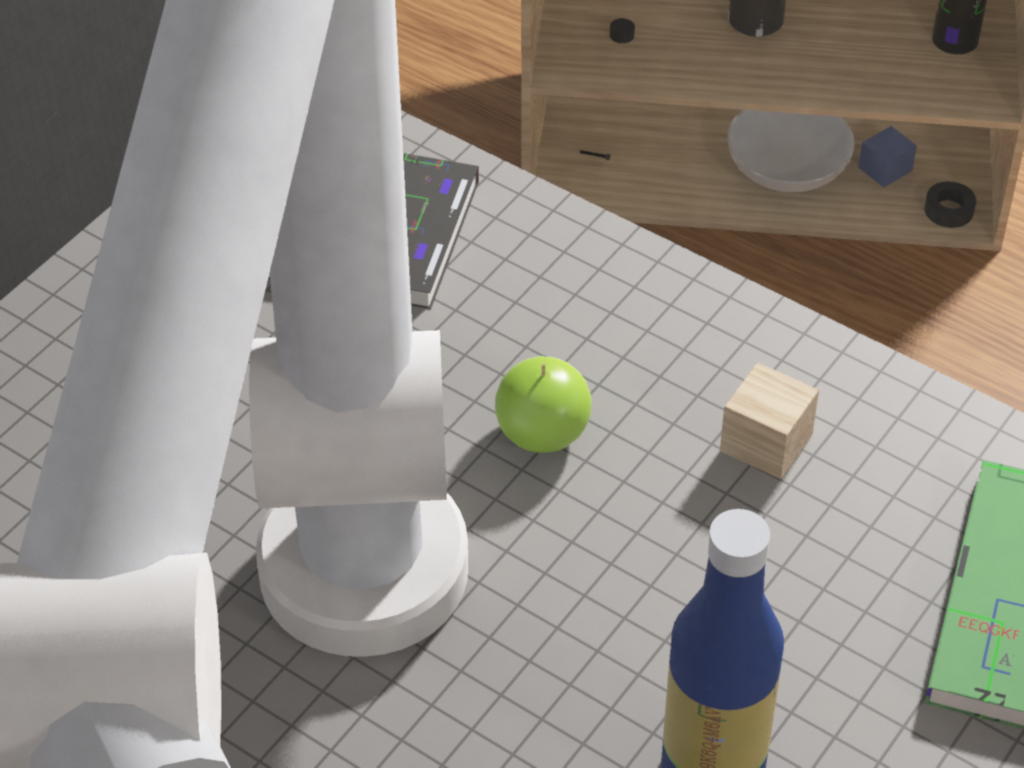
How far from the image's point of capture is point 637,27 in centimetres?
253.6

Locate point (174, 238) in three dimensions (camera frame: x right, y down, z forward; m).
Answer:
(-0.145, -0.062, 0.975)

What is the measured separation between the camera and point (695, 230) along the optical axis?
2599 millimetres

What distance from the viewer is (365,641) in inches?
53.23

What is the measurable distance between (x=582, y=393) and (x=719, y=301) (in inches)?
6.42

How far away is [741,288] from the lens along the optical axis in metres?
1.57

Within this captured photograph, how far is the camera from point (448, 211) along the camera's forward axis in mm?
1593

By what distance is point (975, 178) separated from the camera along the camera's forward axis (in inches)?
103.91

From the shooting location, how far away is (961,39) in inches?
97.89

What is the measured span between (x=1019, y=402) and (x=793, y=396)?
1.05 meters

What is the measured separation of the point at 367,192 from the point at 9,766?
15.27 inches

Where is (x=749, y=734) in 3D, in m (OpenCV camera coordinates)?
(0.129, 0.190, 1.231)

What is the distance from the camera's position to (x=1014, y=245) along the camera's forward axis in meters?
2.58

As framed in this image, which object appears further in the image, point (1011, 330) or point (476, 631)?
point (1011, 330)

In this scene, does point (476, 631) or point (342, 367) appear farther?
point (476, 631)

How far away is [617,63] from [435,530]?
1205mm

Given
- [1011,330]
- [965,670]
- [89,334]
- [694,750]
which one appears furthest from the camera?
[1011,330]
